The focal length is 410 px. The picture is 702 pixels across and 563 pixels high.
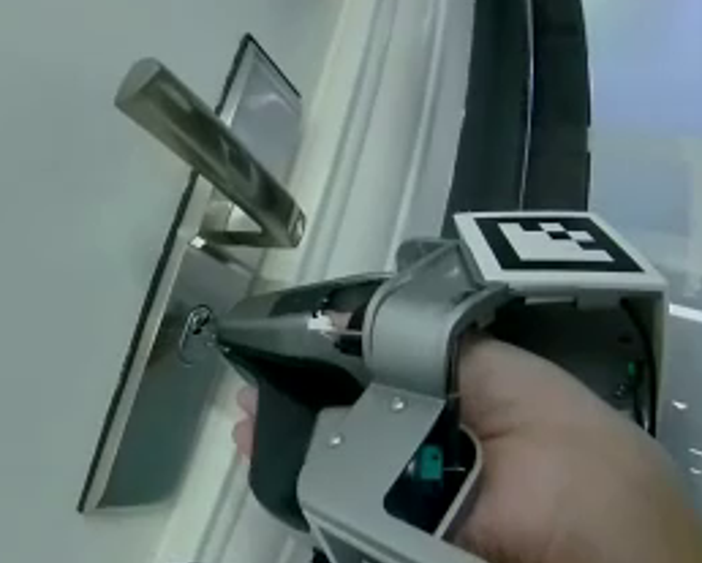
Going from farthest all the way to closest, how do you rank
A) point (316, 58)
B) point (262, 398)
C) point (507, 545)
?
point (316, 58), point (262, 398), point (507, 545)

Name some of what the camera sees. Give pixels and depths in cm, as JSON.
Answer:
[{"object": "lock plate", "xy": [167, 363], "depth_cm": 21.8}]

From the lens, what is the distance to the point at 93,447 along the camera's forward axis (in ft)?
0.593

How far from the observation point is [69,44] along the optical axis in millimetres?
161

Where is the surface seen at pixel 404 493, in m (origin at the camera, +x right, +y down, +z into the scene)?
(0.018, 0.059, 0.114)

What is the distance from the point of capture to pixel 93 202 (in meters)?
0.179

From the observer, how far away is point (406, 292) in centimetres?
14.3

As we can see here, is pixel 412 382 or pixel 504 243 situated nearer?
pixel 412 382

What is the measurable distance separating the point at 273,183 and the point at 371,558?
6.63 inches

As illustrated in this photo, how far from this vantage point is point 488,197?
25.43 inches

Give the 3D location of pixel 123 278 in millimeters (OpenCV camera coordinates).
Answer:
(-118, -5, 197)

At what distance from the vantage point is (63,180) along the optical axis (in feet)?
0.535

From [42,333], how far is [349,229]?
238 millimetres

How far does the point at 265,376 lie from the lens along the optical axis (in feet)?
0.622

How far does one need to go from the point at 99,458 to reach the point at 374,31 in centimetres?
41.0

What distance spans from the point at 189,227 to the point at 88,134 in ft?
0.255

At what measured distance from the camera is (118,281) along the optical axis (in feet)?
0.637
